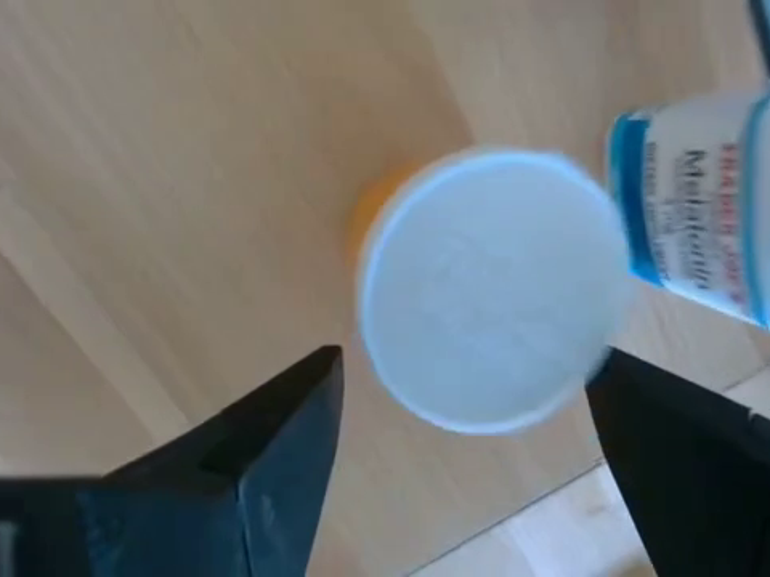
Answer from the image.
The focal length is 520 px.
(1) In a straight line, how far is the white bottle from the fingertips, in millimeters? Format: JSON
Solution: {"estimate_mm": 70}
